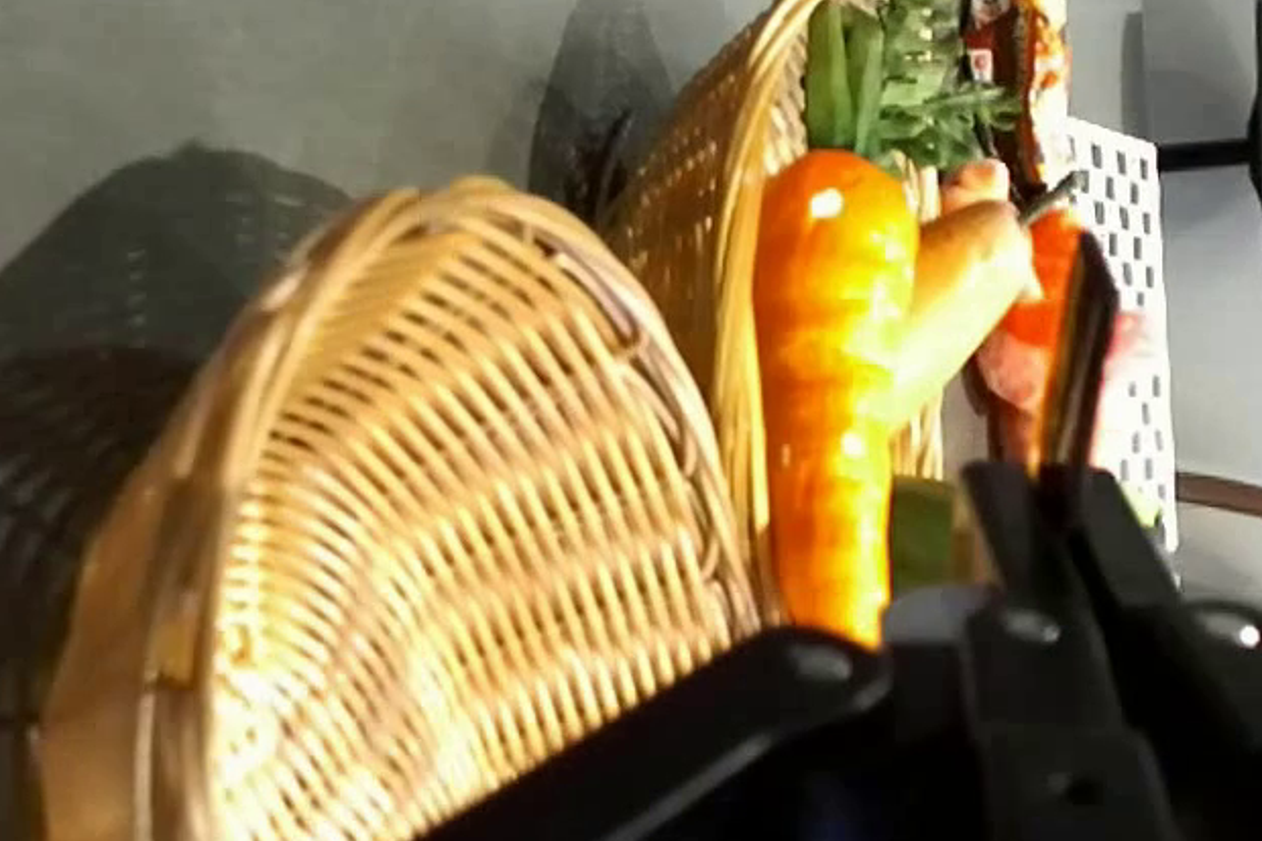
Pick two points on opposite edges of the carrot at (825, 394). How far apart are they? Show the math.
Physical size ≈ 2.7 cm
Endpoints: (762, 389), (888, 399)
Size in the image = √((888 − 762)² + (399 − 389)²) = 126 px
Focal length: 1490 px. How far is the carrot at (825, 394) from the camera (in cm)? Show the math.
Depth = focal length × physical size ÷ size in the image = 1490 × 2.7 ÷ 126 = 31.9 cm
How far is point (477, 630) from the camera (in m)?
0.289
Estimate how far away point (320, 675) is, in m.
0.250
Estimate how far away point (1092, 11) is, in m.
1.319
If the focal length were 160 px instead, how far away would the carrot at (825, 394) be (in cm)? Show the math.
Depth = focal length × physical size ÷ size in the image = 160 × 2.7 ÷ 126 = 3.4 cm
